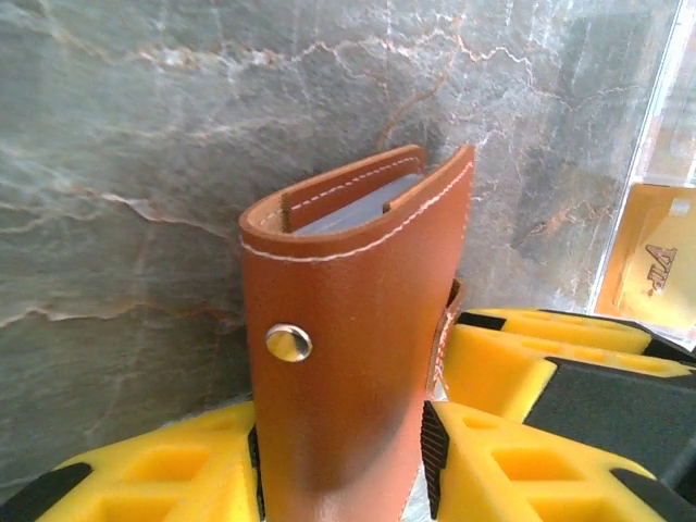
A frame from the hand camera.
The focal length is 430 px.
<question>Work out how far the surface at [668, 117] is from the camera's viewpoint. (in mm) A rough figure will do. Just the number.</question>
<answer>247</answer>
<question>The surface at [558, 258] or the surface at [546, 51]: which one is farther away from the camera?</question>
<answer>surface at [558, 258]</answer>
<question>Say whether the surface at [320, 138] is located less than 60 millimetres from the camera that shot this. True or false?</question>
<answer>false</answer>
